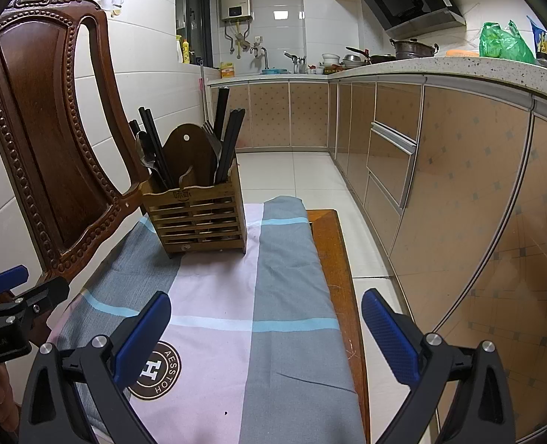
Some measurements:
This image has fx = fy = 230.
<question>Find the depth of point x=213, y=355.
Options: 217 millimeters | 127 millimeters</question>
<answer>217 millimeters</answer>
<question>I need to know which of point x=204, y=145 and point x=402, y=187 is farther from the camera.
Options: point x=204, y=145 | point x=402, y=187</question>
<answer>point x=402, y=187</answer>
<question>I'd like the distance from the camera to point x=186, y=72.
Options: 2391 millimeters | 1383 millimeters</question>
<answer>1383 millimeters</answer>
<question>What's the length of the vector from point x=213, y=355 to point x=204, y=145?
Options: 416 millimeters | 287 millimeters</question>
<answer>287 millimeters</answer>
<question>distance camera point x=138, y=127
Options: 159 millimeters | 312 millimeters | 611 millimeters | 81 millimeters</question>
<answer>312 millimeters</answer>
<question>Which one is farther, camera-wise: point x=203, y=250 or point x=308, y=106?
Options: point x=203, y=250 | point x=308, y=106</question>
<answer>point x=308, y=106</answer>
